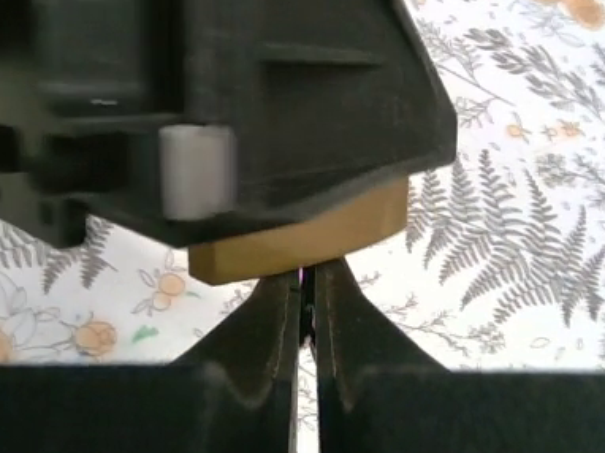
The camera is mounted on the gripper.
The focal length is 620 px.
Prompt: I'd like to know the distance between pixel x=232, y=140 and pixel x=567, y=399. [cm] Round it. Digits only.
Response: 4

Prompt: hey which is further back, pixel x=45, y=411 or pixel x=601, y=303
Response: pixel x=601, y=303

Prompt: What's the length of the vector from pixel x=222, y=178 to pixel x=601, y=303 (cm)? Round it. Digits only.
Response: 36

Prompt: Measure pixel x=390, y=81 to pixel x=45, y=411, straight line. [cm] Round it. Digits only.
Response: 10

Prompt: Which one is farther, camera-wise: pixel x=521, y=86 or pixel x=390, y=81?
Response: pixel x=521, y=86

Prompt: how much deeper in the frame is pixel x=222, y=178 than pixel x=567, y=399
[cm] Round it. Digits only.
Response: 3

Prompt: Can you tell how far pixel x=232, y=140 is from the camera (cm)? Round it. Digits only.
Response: 7

